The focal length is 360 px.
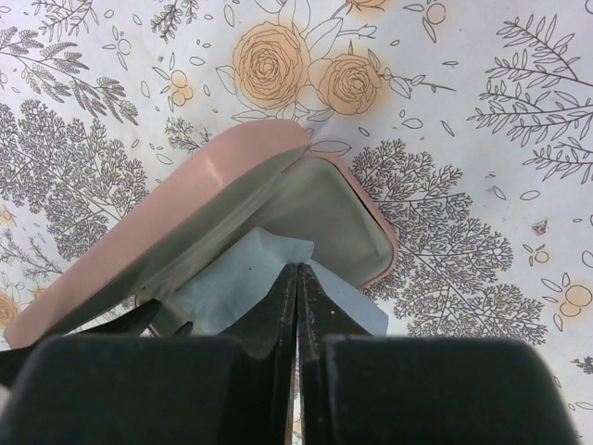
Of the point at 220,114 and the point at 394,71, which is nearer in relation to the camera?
the point at 394,71

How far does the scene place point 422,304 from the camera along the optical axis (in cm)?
18.8

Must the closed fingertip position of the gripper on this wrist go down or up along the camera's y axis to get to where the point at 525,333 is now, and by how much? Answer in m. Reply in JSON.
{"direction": "down", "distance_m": 0.033}

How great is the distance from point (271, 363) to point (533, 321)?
0.177m

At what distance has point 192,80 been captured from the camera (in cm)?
18.9

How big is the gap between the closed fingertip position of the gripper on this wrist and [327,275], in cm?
4.2

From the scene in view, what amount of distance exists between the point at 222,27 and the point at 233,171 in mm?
102

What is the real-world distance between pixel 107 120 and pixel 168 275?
0.098 meters

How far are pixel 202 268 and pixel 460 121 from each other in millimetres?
159

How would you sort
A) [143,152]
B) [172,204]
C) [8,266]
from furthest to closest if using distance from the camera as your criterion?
[8,266] → [143,152] → [172,204]

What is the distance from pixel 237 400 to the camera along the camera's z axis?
0.036 m

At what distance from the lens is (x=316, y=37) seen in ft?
0.539

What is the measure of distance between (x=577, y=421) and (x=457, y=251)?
0.352ft

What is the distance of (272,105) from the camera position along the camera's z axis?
180 millimetres

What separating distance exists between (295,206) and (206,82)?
0.261ft

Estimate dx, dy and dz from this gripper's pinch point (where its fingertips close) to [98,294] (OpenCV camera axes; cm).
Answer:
(-8.2, 0.9, 0.1)

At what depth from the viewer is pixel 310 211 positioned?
182mm

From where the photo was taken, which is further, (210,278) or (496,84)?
(210,278)

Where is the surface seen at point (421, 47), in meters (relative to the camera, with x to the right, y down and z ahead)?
(0.051, -0.076, 0.153)

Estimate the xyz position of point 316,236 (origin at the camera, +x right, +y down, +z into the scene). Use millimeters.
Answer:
(8, 5, 186)

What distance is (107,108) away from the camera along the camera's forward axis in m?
0.210

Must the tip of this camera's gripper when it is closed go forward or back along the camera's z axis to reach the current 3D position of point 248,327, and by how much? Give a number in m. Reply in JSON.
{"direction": "back", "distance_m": 0.068}

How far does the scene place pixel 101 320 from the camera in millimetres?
266

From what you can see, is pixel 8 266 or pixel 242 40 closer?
pixel 242 40

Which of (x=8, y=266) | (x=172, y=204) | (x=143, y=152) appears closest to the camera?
(x=172, y=204)

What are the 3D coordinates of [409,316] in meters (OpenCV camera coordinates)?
(0.058, 0.048, 0.192)

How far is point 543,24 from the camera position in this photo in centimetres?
13.8
